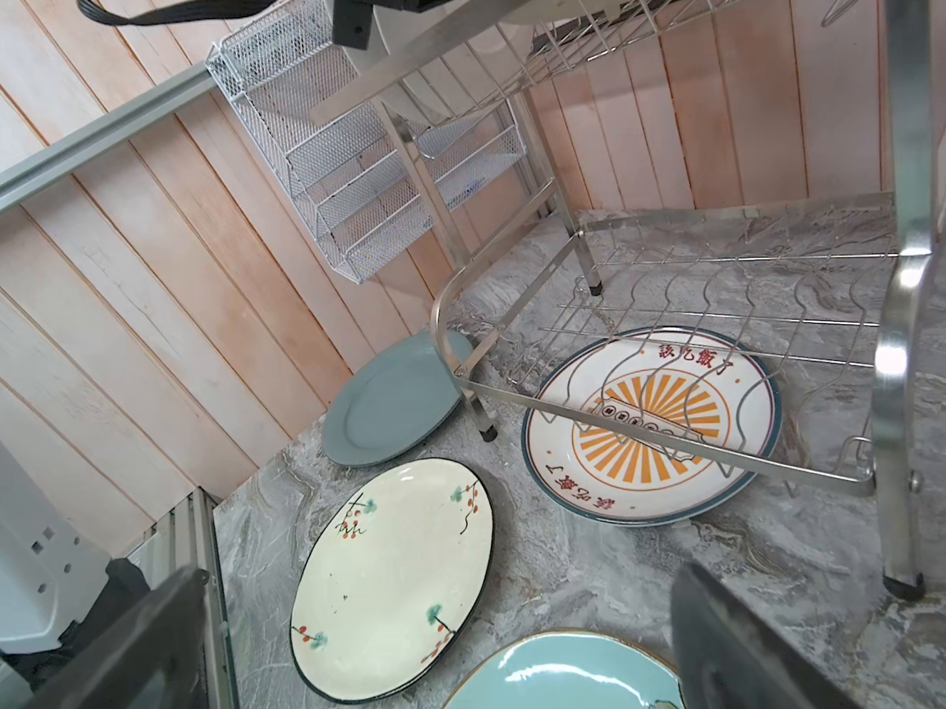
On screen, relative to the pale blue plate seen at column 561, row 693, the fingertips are higher.
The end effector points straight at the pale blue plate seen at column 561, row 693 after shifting 0.072 metres to the right and 0.229 metres down.
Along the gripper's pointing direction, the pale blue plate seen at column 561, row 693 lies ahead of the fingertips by 0.102 metres.
